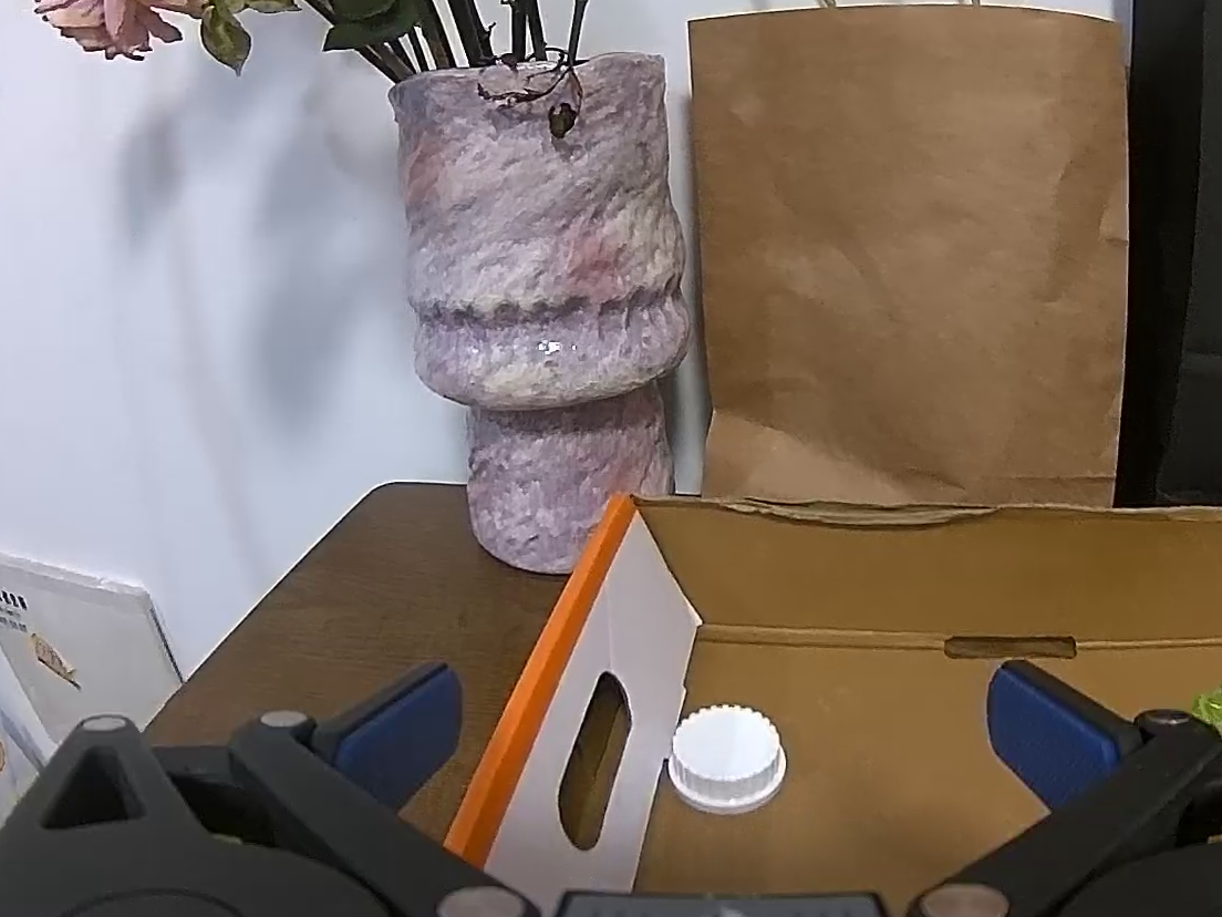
Query: if the fingers only open to 9 centimeters, is the white cap located at column 728, row 762 too wide for them? Reply YES or NO.
Result: NO
Query: Relative to the white cap located at column 728, row 762, tell me if the brown paper bag located at column 912, row 177 is right or left in the image.
Result: right
